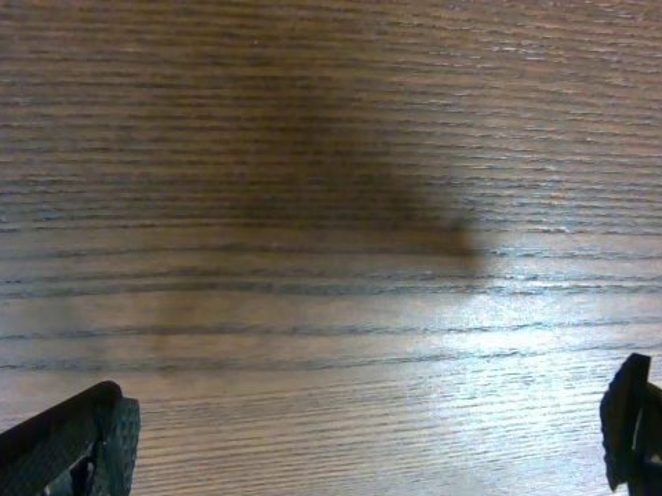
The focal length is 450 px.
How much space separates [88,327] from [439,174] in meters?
0.09

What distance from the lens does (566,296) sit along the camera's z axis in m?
0.12

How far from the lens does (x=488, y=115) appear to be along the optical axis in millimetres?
100

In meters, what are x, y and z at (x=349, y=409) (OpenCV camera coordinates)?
(0.005, 0.044, 0.122)

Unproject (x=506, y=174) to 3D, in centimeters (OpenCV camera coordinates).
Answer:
(4.2, -1.8, 10.5)

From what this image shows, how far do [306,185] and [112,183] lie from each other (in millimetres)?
39

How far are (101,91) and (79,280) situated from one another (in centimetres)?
4.0

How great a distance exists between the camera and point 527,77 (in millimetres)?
98

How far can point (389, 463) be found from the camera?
0.432ft

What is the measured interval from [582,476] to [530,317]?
7.3 centimetres

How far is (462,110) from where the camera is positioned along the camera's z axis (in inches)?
3.87

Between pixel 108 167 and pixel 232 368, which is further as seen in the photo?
pixel 232 368

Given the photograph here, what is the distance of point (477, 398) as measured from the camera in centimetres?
12.9

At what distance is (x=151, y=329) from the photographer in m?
0.10

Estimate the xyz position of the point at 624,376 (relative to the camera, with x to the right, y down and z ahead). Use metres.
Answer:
(0.056, 0.025, 0.083)

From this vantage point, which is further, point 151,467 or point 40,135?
point 151,467

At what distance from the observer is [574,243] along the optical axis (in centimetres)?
11.5

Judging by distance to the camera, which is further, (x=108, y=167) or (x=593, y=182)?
(x=593, y=182)

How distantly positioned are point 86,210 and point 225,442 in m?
0.07

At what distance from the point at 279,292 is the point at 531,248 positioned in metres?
0.07

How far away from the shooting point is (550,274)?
4.64 inches
